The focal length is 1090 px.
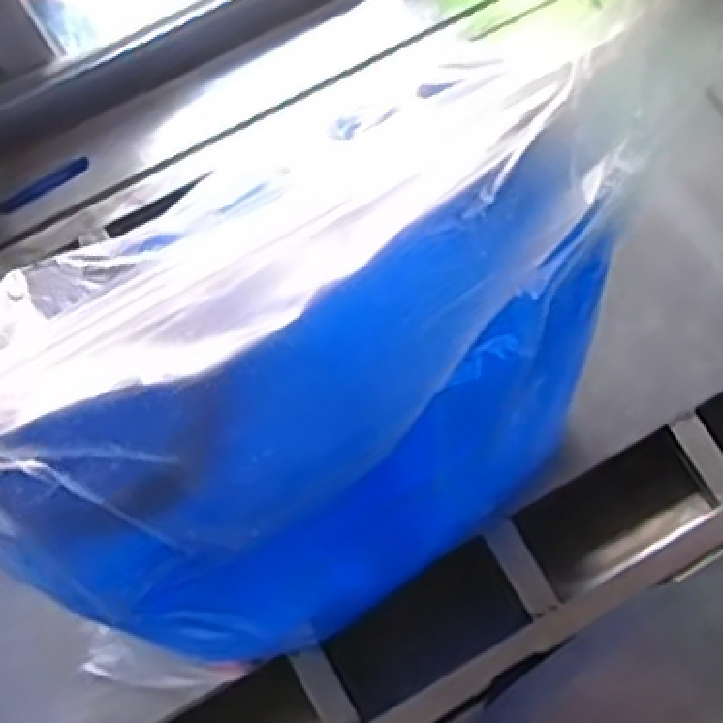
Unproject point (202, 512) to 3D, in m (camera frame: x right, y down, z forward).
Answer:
(-0.059, 0.057, 0.423)

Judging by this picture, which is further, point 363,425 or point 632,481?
point 632,481

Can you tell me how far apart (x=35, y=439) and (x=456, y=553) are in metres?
0.549

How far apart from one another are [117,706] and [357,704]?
18.5 centimetres

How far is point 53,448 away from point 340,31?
0.768 m

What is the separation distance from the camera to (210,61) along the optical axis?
3.528 feet

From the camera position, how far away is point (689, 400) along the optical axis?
897 millimetres

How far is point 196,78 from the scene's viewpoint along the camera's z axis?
3.522 ft

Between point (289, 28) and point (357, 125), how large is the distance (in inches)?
23.53

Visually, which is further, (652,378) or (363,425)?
(652,378)

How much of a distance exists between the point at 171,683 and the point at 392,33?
0.613 meters

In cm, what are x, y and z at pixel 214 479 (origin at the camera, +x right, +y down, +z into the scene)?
(-5.4, 4.4, 41.7)

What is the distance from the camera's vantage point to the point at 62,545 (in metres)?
0.427

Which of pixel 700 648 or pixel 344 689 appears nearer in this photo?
pixel 700 648

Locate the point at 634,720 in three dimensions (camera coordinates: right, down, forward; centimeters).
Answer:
(10.7, 13.9, 42.0)

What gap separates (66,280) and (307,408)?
0.132m

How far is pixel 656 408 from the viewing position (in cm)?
88.1

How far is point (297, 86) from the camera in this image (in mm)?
1047

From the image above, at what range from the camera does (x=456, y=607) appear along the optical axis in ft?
2.840

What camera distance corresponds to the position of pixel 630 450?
3.018 feet

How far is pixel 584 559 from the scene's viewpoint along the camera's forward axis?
0.895 metres
